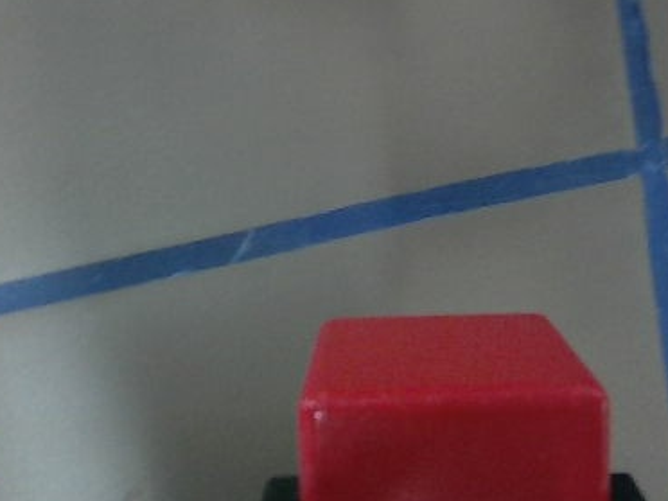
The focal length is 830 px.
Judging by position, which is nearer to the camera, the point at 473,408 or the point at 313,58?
the point at 473,408

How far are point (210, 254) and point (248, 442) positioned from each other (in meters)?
0.064

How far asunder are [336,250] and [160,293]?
0.059 meters

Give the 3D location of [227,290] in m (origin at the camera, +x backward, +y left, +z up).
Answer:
(-0.275, 0.035, -0.013)

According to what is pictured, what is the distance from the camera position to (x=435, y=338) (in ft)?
0.533

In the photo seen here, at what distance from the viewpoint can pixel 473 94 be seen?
268 millimetres

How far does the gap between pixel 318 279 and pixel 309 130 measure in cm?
4.9

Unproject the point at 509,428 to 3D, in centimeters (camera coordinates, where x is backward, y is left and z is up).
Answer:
(-13.2, -2.8, -2.8)

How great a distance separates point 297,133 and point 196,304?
0.212 feet

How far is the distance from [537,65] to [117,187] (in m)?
0.142

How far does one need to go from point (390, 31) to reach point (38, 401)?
0.166 meters

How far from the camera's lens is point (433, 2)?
0.264 metres

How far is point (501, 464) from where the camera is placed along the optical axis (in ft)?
0.435

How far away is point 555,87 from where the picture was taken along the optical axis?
268 mm

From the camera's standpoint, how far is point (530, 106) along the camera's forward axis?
0.268 metres

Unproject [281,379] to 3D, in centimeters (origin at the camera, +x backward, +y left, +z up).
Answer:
(-27.9, 1.7, -4.3)

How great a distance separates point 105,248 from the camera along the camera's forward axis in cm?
27.3

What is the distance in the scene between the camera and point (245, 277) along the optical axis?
275 mm

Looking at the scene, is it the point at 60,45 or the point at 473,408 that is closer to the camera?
the point at 473,408

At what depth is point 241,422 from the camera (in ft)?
0.921
